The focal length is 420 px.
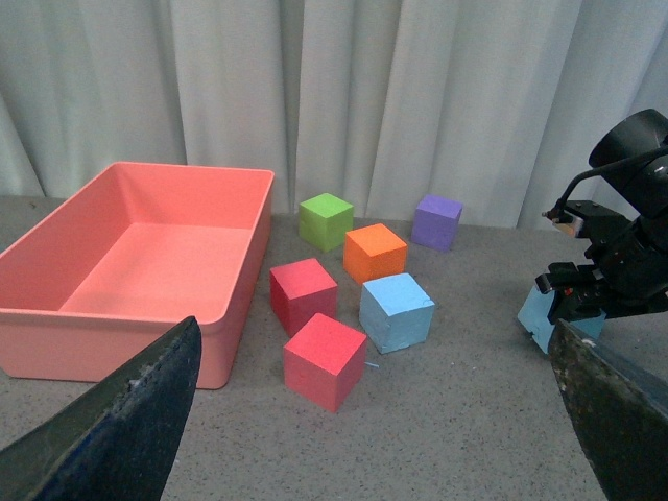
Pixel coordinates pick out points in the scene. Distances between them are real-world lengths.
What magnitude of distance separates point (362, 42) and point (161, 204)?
390 mm

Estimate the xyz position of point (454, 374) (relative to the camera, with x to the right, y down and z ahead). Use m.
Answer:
(0.132, 0.128, 0.451)

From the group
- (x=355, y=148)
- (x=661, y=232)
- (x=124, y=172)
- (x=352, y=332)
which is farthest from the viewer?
(x=355, y=148)

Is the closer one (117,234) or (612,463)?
(612,463)

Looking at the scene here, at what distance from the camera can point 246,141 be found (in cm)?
66.6

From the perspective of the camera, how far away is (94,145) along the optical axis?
2.268ft

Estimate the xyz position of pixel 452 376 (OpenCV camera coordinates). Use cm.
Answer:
(12.9, 12.9, 44.9)

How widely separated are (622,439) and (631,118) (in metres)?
0.347

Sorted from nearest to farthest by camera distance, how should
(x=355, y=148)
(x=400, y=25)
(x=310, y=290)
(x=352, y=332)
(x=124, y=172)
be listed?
(x=352, y=332) < (x=310, y=290) < (x=400, y=25) < (x=124, y=172) < (x=355, y=148)

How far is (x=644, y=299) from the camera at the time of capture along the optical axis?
0.375 meters

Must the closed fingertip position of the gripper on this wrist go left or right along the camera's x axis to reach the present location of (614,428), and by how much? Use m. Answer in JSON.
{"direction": "right", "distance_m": 0.044}

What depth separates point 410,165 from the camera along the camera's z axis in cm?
67.8

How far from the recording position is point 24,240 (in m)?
0.433

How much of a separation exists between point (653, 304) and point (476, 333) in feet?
0.591

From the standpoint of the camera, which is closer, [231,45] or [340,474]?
[340,474]

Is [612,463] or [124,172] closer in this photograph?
[612,463]

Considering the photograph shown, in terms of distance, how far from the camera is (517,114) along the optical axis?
0.623 meters

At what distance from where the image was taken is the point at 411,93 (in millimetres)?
611

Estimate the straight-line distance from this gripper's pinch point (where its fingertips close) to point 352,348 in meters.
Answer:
0.301

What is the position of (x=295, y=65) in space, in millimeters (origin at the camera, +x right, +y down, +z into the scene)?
(-55, -284, 615)

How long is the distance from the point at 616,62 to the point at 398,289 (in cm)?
46.5

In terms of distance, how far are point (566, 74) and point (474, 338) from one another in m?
0.424

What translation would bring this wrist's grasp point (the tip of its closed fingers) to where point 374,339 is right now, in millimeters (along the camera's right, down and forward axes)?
(36, 77, 376)

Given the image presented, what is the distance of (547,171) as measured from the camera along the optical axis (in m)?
0.690

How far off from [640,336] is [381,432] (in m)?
0.371

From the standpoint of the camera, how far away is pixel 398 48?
576 millimetres

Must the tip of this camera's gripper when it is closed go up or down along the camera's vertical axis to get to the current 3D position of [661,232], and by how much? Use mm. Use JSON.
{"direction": "up", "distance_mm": 38}
